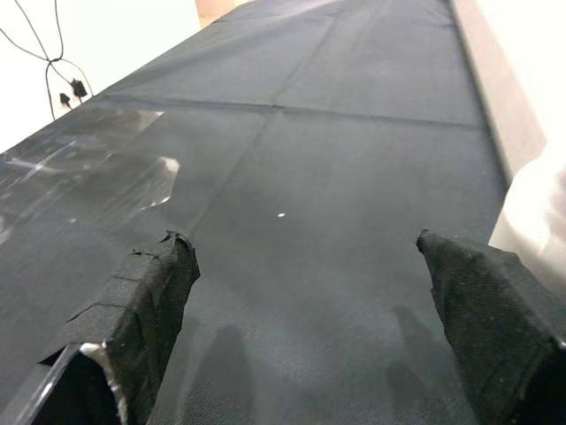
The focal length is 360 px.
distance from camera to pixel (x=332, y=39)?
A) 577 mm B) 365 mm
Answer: B
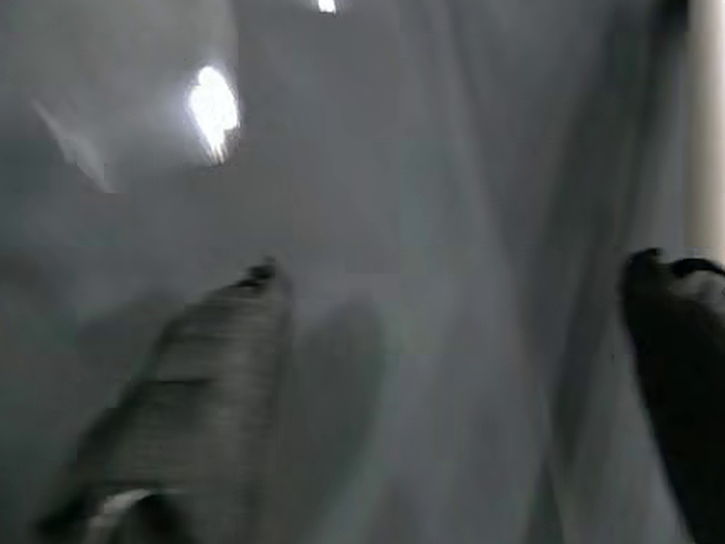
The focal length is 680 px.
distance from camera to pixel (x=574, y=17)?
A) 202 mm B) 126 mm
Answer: A
